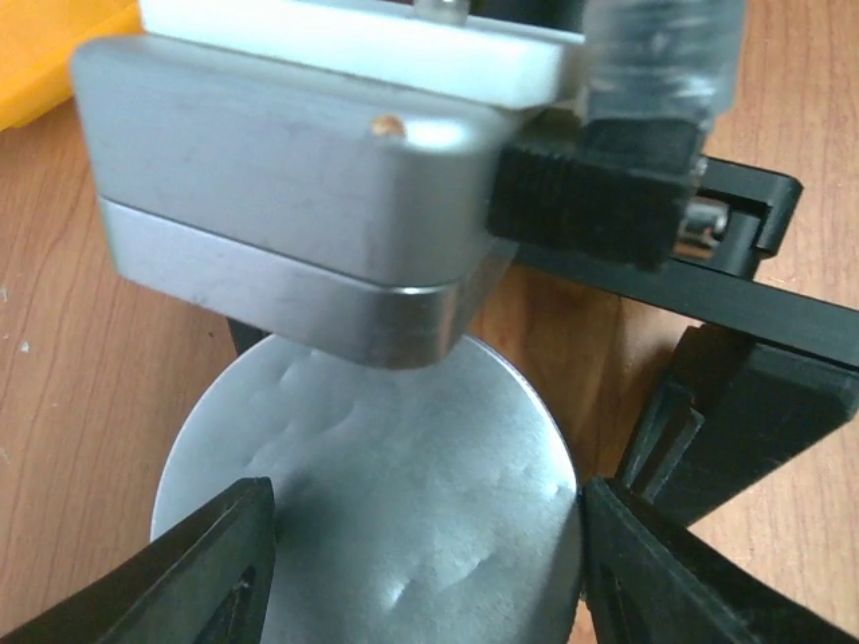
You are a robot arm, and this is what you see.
Which is in closer range of the fingertips, the orange bin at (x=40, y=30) or the round dented metal disc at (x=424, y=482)?
a. the round dented metal disc
b. the orange bin
a. the round dented metal disc
